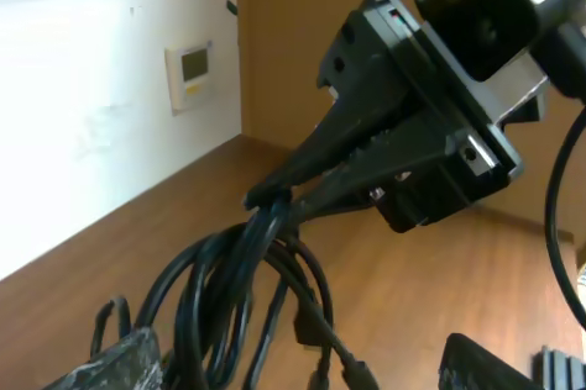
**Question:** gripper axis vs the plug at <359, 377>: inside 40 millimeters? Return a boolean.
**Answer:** False

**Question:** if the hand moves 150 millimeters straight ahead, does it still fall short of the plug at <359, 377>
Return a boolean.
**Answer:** False

